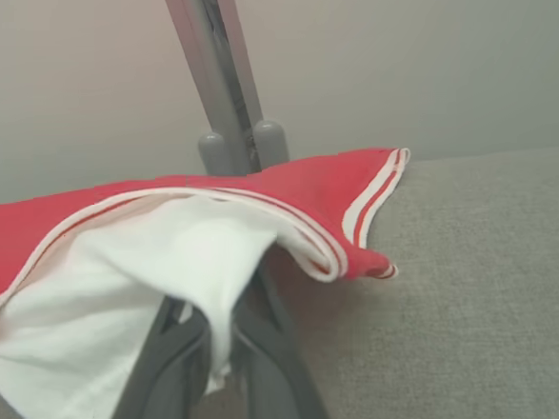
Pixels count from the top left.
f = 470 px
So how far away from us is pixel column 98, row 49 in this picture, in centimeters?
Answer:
51.7 centimeters.
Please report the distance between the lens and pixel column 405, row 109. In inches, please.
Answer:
22.0 inches.
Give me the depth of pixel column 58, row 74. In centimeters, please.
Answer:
54.2 centimeters.
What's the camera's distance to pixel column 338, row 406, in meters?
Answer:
0.222 meters.
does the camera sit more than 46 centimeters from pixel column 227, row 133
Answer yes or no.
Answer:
Yes.
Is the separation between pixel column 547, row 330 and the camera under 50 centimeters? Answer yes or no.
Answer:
Yes.
